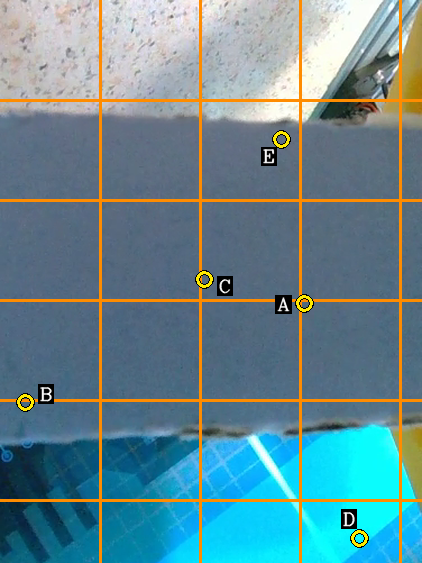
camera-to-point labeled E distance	50 millimetres
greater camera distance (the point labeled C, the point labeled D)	the point labeled D
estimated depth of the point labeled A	50 millimetres
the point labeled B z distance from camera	48 millimetres
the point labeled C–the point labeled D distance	867 millimetres
